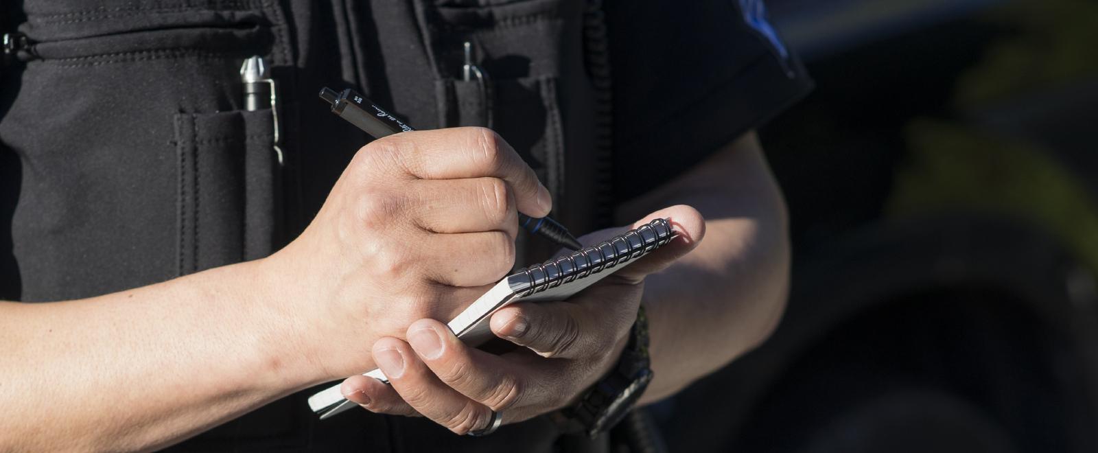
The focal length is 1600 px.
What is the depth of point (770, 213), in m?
0.883
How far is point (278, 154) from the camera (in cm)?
71.4
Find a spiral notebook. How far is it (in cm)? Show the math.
Location: (530, 288)
Endpoints: (309, 403), (668, 222)
Apparent size = sqrt((668 - 309)^2 + (403 - 222)^2) = 402 px
True size ≈ 15.9 cm
Distance from the camera = focal length * true size / apparent size = 1600 * 15.9 / 402 = 63.3 cm
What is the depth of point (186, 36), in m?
0.697
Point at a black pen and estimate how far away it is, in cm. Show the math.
Location: (393, 125)
Endpoints: (321, 90), (578, 248)
Apparent size = sqrt((578 - 321)^2 + (248 - 90)^2) = 302 px
True size ≈ 12.6 cm
Distance from the camera = focal length * true size / apparent size = 1600 * 12.6 / 302 = 66.8 cm
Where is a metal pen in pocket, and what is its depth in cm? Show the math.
Location: (261, 95)
Endpoints: (250, 57), (281, 164)
Apparent size = sqrt((281 - 250)^2 + (164 - 57)^2) = 111 px
True size ≈ 4.9 cm
Distance from the camera = focal length * true size / apparent size = 1600 * 4.9 / 111 = 70.6 cm
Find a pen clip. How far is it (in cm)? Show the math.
Location: (480, 80)
Endpoints: (464, 42), (491, 127)
Apparent size = sqrt((491 - 464)^2 + (127 - 42)^2) = 89 px
True size ≈ 4.2 cm
Distance from the camera = focal length * true size / apparent size = 1600 * 4.2 / 89 = 75.5 cm
